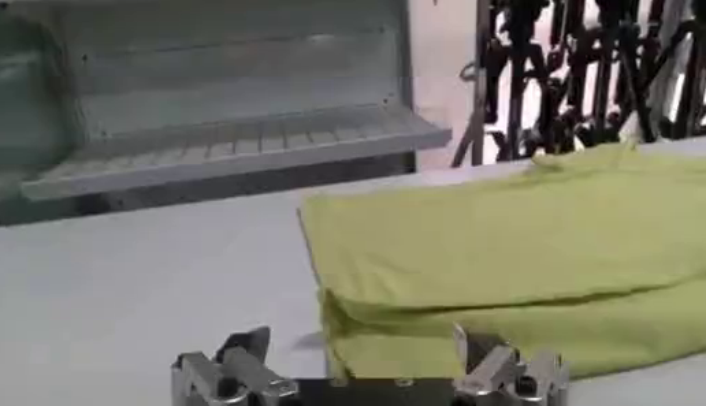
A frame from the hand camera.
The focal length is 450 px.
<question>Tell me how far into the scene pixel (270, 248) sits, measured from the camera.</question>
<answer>Around 16 inches.</answer>
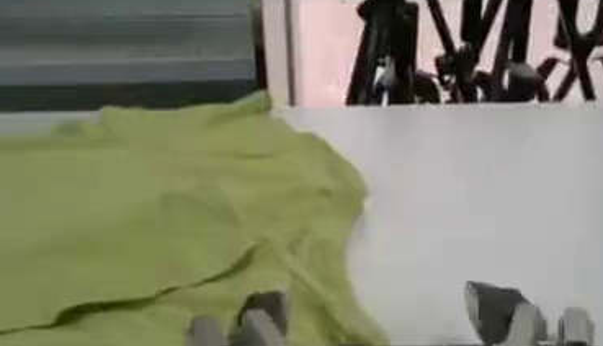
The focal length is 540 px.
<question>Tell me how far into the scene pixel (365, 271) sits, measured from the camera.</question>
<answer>Around 11 inches.</answer>
